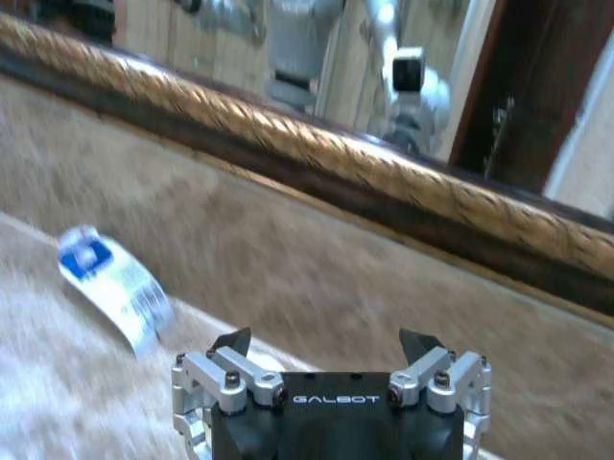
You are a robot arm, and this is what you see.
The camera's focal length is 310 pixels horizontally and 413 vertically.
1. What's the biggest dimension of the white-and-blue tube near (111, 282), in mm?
Approx. 132 millimetres
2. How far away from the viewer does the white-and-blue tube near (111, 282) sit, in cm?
Approx. 29.9 centimetres
